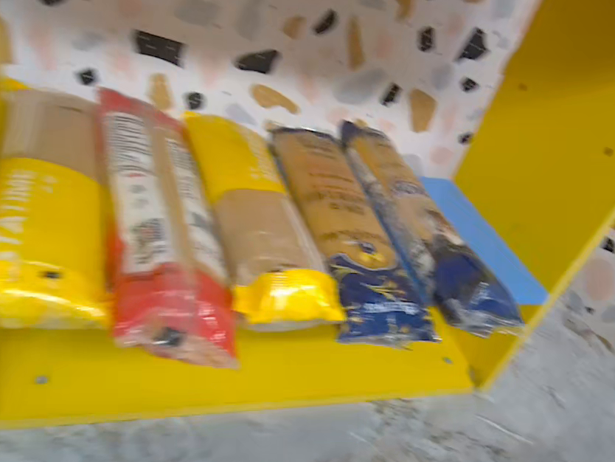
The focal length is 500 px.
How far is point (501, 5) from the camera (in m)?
0.60
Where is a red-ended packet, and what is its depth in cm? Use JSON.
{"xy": [167, 254], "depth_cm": 30.9}
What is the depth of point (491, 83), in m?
0.67
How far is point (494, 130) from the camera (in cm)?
55.7
